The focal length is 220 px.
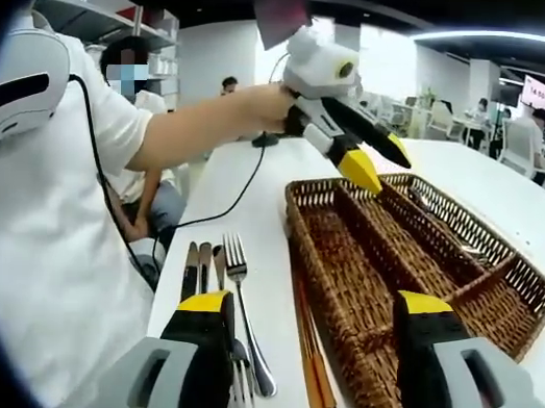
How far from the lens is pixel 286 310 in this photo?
0.200 m

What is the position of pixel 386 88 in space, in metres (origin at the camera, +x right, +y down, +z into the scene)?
(2.117, -2.271, 3.442)

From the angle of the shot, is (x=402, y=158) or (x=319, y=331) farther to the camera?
(x=402, y=158)

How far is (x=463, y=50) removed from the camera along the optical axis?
2573 mm

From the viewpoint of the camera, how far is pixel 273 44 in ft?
2.828

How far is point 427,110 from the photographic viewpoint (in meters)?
2.647

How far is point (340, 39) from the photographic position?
3.115 m

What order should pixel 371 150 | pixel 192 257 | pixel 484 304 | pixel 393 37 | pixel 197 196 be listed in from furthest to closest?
pixel 393 37
pixel 371 150
pixel 197 196
pixel 192 257
pixel 484 304

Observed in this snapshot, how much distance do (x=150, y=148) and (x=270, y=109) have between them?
0.198 metres

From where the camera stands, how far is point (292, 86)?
0.731ft

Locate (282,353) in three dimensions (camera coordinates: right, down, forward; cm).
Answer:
(0.4, 12.9, 15.9)

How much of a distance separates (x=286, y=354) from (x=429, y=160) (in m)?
0.698

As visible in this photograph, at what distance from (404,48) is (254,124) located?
493.2 cm

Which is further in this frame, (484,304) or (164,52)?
(164,52)

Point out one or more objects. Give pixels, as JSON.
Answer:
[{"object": "brown wicker tray", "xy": [422, 271]}]

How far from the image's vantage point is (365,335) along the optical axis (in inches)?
4.85

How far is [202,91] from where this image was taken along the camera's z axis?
3.420 meters

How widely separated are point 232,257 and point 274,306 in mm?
91
